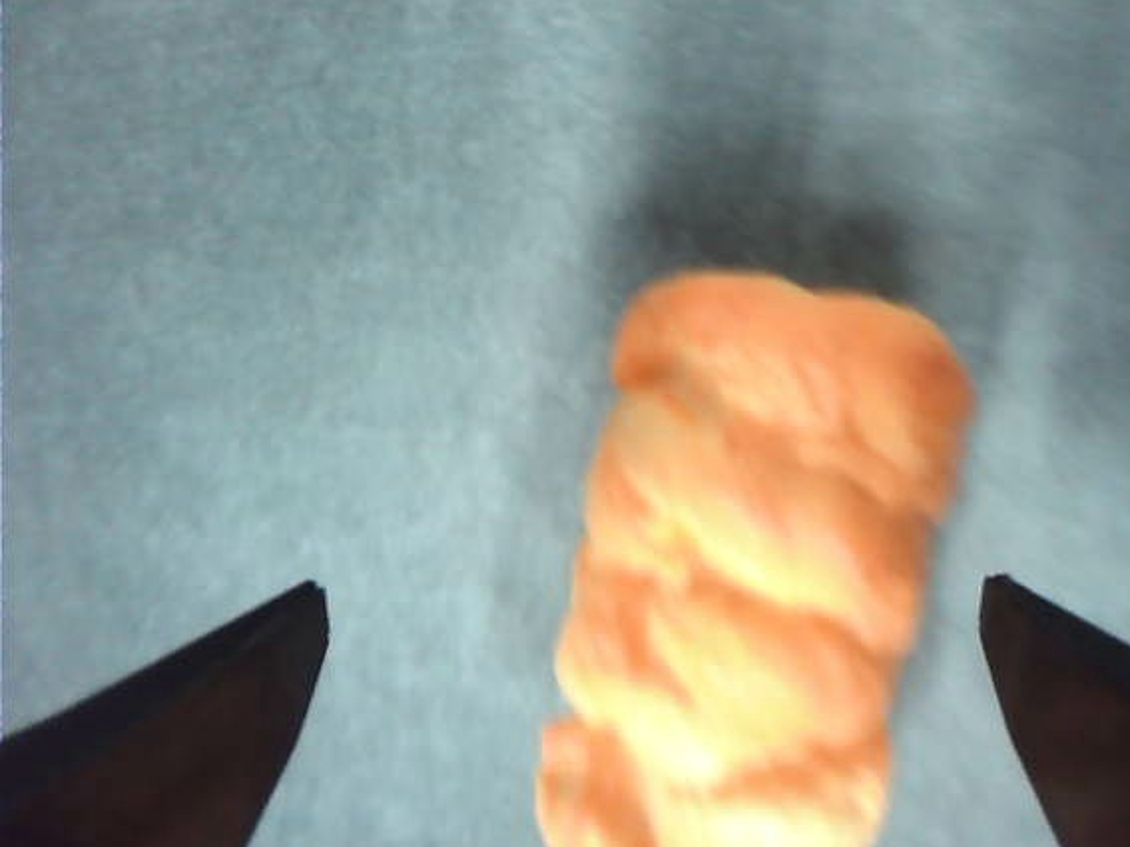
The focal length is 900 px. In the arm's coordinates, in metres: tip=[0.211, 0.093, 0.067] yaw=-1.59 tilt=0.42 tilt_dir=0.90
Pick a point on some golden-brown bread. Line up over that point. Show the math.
Golden-brown bread: pixel (768, 576)
Where the gripper would land: (675, 592)
Error right in the image ≈ 0.013 m
Error up in the image ≈ 0.003 m
Image right, in the arm's axes = (cos(yaw), sin(yaw)) = (cos(-1.59), sin(-1.59)) = (-0.019, -1.000)
Image up, in the arm's axes = (-sin(yaw), cos(yaw)) = (1.000, -0.019)
Move = error right × image right + error up × image up = 0.013 × (-0.019, -1.000) + 0.003 × (1.000, -0.019) = (0.003, -0.013) m
New position = tip + move = (0.211, 0.093) + (0.003, -0.013) = (0.214, 0.080) m
Length of the move = √(0.003² + (-0.013)²) = 0.013 m
Lined up already (within 0.02 m)? 0.013 < 0.02, so yes
